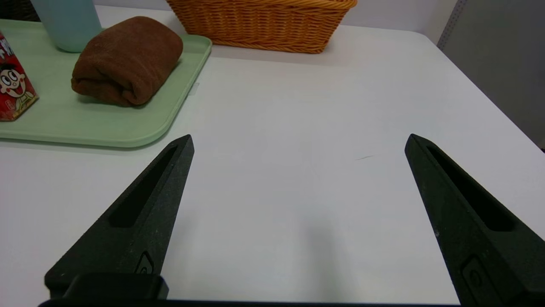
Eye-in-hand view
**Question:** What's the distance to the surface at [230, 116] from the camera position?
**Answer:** 30.7 centimeters

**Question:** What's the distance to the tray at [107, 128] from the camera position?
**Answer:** 27.6 centimeters

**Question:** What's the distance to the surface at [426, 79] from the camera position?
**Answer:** 40.9 centimeters

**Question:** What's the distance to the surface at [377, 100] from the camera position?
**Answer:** 35.4 centimeters

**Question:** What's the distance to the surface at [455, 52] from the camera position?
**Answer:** 65.2 centimeters

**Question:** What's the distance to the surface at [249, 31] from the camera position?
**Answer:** 42.4 centimeters

